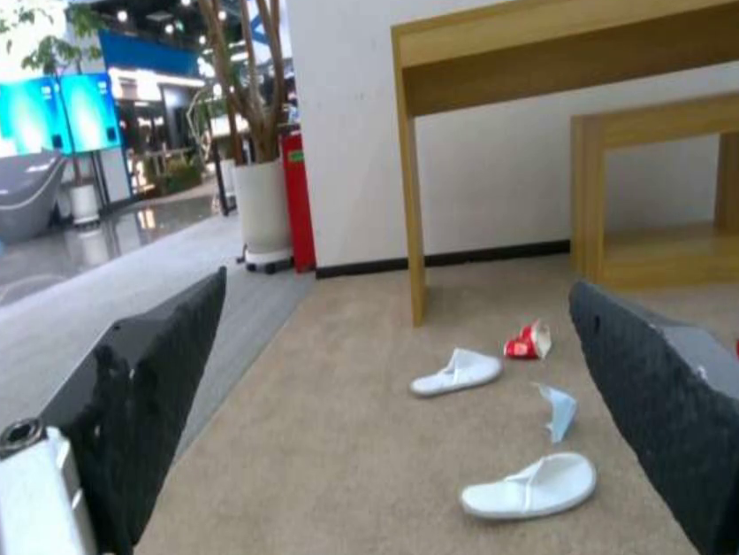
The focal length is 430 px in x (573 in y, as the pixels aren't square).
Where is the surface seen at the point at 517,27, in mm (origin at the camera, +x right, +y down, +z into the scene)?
(442, -554, 1289)

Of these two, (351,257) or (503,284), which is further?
(351,257)

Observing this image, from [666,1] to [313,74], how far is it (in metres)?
1.38

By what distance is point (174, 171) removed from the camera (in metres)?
6.94

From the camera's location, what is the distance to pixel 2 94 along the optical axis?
551.2 cm

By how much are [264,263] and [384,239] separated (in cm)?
73.3

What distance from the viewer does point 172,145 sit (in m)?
7.00

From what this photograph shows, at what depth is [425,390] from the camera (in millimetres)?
1104

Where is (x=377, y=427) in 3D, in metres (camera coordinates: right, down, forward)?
(0.021, 0.271, 1.036)

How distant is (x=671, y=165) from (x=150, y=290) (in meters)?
2.69

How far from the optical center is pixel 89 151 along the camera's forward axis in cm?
599.6

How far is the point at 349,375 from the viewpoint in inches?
50.29

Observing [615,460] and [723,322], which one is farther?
[723,322]

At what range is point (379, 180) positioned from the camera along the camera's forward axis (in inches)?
81.10

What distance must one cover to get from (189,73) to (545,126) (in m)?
6.80

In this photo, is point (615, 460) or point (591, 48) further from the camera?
point (591, 48)

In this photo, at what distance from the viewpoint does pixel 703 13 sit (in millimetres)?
1347
